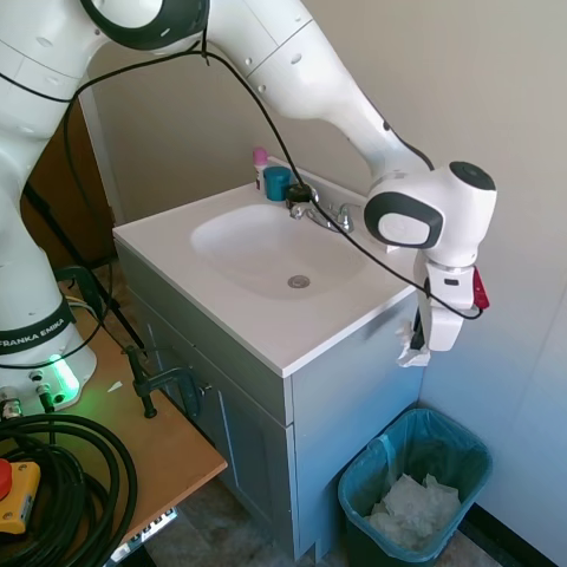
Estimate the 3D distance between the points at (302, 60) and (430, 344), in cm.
41.3
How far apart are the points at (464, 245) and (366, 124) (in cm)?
22.1
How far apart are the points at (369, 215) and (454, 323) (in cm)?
19.6
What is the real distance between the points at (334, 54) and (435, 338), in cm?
39.8
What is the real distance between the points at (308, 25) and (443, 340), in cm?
44.3
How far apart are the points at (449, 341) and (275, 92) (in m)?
0.410
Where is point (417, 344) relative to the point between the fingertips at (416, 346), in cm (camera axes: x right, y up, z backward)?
-0.1, 0.7, 1.8
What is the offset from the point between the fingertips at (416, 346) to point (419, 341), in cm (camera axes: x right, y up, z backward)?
0.3, 1.2, 2.4
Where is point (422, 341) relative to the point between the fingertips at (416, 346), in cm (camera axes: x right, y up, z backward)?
0.7, 1.2, 2.4
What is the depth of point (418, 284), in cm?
78.5
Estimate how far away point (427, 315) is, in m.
0.703
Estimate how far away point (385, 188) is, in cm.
61.4
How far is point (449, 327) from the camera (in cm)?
66.1
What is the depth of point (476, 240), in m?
0.638
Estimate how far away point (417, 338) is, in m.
0.794
